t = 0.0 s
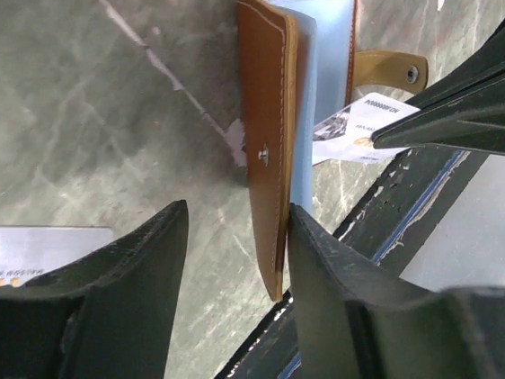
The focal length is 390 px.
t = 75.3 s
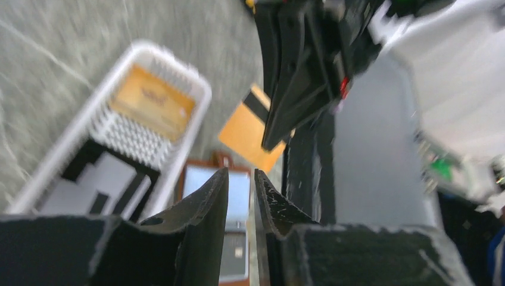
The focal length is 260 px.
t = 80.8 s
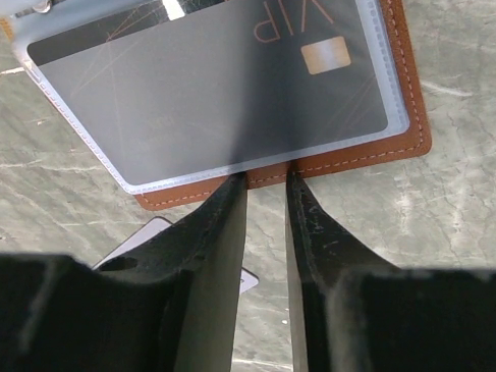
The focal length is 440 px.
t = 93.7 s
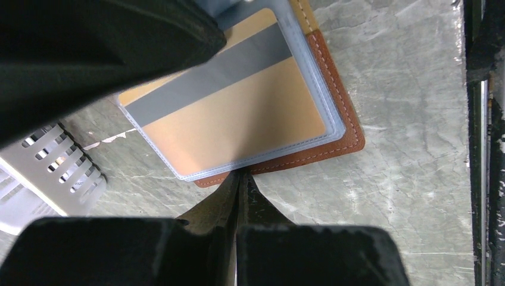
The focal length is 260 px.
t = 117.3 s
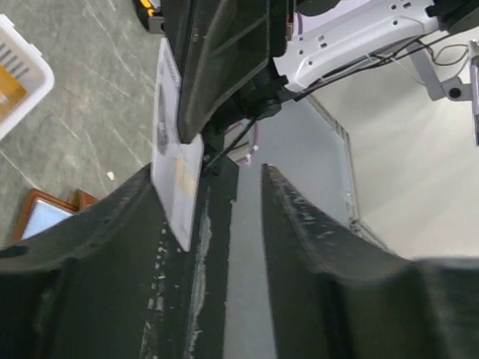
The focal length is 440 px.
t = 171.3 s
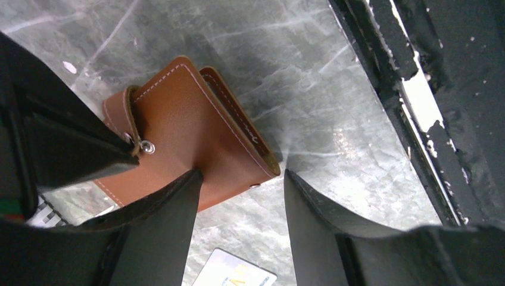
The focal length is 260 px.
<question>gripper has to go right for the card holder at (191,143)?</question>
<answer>no</answer>
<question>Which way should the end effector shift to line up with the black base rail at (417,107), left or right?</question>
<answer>right</answer>
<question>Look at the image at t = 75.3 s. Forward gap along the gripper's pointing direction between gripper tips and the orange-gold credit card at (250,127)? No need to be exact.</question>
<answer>approx. 73 millimetres</answer>
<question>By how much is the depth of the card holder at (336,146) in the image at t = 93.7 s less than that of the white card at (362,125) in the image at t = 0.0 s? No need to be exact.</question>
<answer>59 millimetres</answer>
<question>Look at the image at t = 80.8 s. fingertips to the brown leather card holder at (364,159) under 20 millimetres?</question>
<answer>no</answer>
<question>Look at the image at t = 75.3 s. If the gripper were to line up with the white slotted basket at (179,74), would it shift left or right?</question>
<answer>left</answer>
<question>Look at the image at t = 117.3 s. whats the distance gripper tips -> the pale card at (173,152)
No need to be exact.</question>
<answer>approx. 24 millimetres</answer>
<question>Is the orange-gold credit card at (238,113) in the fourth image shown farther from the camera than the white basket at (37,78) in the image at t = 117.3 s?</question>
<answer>no</answer>
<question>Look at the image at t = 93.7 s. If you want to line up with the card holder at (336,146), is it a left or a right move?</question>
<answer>right</answer>
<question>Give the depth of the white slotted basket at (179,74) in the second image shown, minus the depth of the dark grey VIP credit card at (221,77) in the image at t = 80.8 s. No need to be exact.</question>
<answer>204 millimetres</answer>
